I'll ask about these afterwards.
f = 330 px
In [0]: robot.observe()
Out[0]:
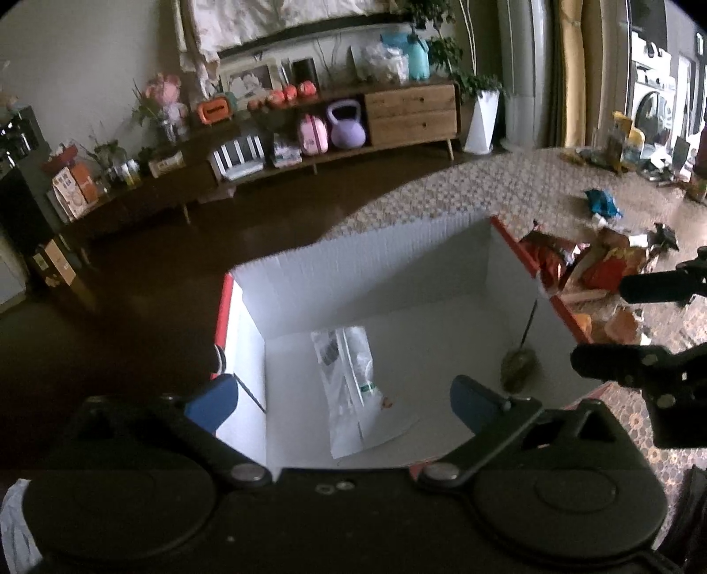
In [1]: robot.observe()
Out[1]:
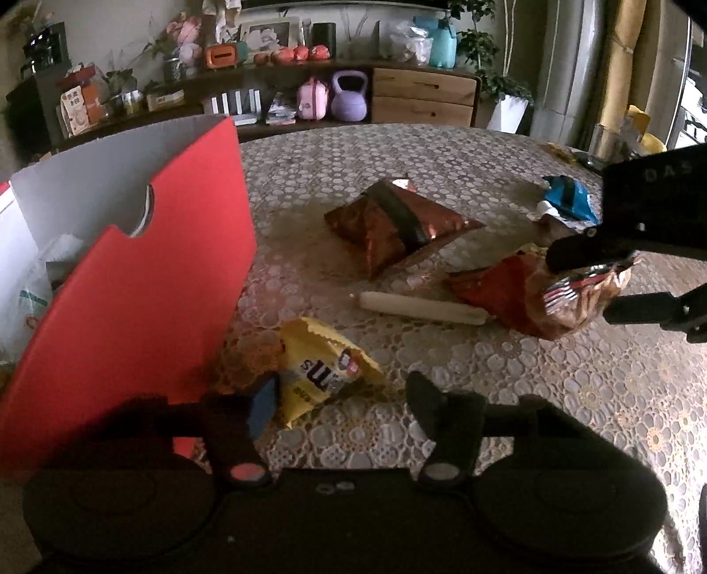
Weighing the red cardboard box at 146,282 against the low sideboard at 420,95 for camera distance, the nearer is the red cardboard box.
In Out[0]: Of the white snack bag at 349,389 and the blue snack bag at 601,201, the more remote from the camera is the blue snack bag.
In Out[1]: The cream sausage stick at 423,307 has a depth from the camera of 0.2m.
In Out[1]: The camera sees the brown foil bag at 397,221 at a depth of 0.2m.
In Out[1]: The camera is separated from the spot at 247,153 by 0.4m.
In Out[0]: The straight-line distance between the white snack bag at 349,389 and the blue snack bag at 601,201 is 0.5m.
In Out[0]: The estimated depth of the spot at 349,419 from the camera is 0.3m.
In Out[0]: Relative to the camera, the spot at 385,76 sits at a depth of 1.4m.
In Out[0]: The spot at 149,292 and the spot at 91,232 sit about 0.8m from each other.
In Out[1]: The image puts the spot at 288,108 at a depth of 1.4m.
